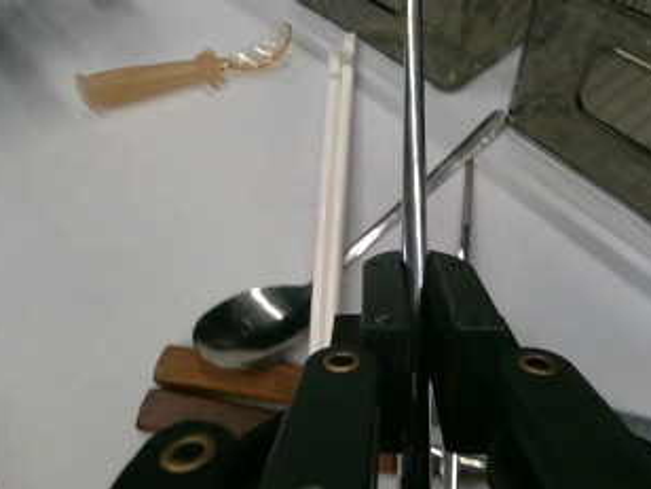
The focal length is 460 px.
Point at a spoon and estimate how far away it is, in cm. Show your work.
Pixel: (115, 87)
Endpoints: (82, 96), (289, 45)
Apparent size = sqrt((289 - 82)^2 + (96 - 45)^2) = 213 px
Actual size ≈ 12.5 cm
Depth = focal length * actual size / apparent size = 460 * 12.5 / 213 = 27.0 cm
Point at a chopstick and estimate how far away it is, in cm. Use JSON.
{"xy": [341, 75], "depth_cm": 26.0}
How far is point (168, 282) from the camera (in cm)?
20.5
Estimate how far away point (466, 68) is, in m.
0.242
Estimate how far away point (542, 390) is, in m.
0.063
